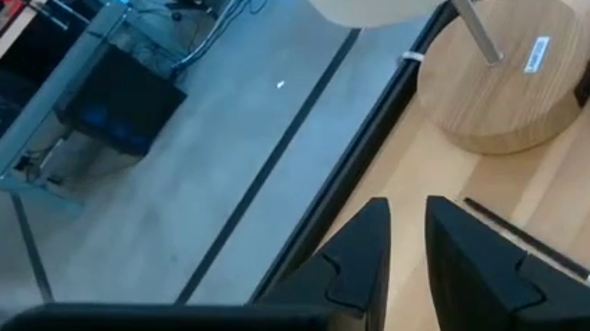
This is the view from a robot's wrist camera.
- Give me the depth of the point at (400, 95).
- 43 centimetres.
- Where along the depth axis is the point at (212, 82), counting from the camera?
- 299 centimetres.
- Range to the point at (304, 96)?
- 225 centimetres.
- How far does the point at (137, 102) lie from the point of view of this shot?
- 300 centimetres.
- From the camera, how far is the point at (102, 189)?
- 324 centimetres.
- Which is farther out, the point at (547, 38) or the point at (110, 168)?
- The point at (110, 168).
